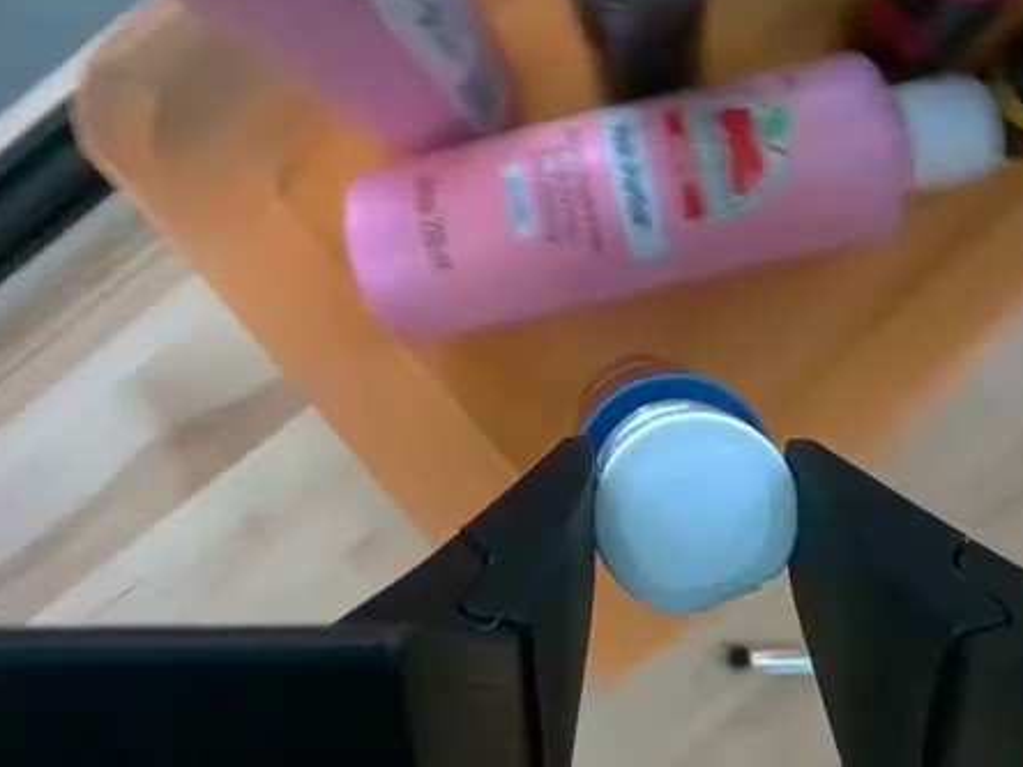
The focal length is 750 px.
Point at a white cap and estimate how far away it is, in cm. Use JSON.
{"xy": [694, 487], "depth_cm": 9.4}
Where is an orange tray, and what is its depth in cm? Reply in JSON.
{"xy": [213, 141], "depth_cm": 20.8}
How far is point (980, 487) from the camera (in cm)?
21.8
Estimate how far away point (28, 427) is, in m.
0.239
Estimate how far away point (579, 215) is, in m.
0.177
